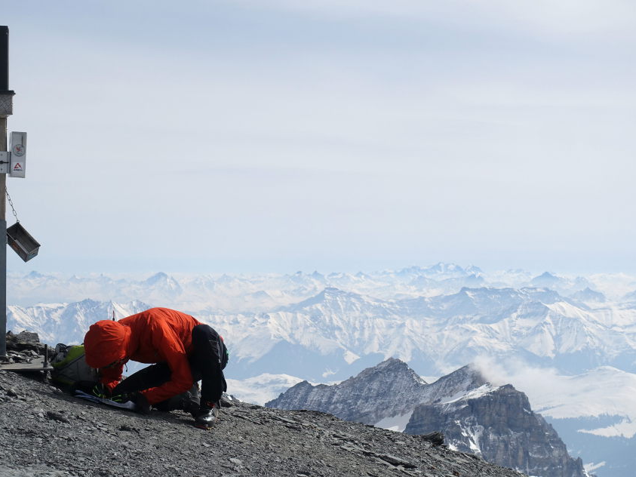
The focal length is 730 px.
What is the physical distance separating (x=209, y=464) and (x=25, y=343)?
620 cm

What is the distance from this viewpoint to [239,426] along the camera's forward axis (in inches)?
507

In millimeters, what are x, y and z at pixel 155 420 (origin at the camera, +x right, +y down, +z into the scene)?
(-2610, 2906, 11554)

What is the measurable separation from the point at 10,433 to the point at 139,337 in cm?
293

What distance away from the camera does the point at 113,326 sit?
11.4 m

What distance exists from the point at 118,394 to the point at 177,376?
1088 mm

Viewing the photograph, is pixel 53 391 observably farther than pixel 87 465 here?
Yes

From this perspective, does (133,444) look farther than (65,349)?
No

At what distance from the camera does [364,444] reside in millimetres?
14137

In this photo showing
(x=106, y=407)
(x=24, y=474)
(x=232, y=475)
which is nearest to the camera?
(x=24, y=474)

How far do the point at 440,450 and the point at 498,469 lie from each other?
1271 mm

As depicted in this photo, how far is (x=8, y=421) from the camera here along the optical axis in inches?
378

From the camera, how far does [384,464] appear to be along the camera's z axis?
12.8m

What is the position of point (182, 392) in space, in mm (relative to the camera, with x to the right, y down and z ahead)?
(-2274, 2569, 12086)

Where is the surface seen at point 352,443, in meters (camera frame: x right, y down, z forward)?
(0.66, 3.92, 13.89)

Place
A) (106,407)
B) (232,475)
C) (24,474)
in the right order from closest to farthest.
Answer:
(24,474) → (232,475) → (106,407)

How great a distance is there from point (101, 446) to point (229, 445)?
2320 mm

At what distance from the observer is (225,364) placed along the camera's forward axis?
504 inches

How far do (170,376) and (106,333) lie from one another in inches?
55.3

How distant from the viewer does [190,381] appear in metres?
12.0

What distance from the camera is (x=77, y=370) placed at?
12.4 m

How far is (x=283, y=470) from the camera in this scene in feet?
35.0

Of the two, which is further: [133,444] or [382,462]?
[382,462]
